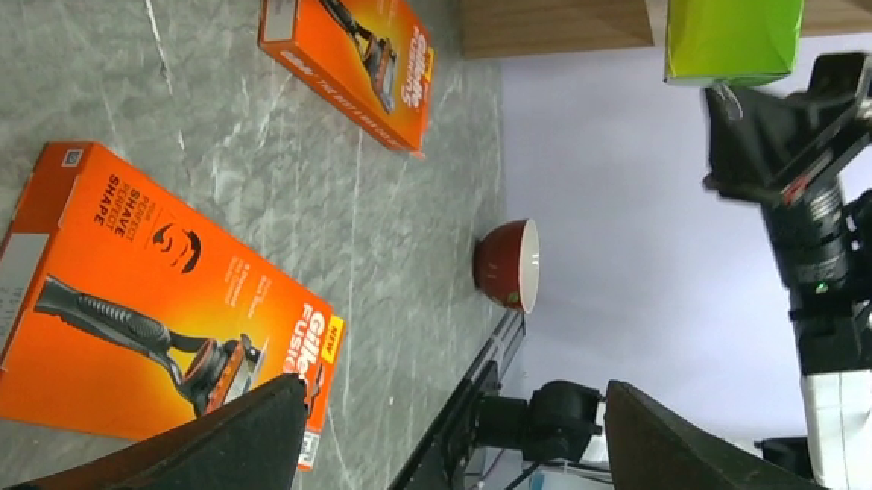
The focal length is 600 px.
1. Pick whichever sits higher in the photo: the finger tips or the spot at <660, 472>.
The finger tips are higher in the photo.
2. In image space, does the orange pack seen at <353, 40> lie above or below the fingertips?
The orange pack seen at <353, 40> appears above the fingertips in the 2D image.
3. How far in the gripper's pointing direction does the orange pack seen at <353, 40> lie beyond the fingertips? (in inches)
The approach-axis offset between the TCP and the orange pack seen at <353, 40> is 11.6 inches.
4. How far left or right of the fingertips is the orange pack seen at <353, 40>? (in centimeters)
For the fingers to line up with the orange pack seen at <353, 40>, the hand should shift 7.7 centimeters left.
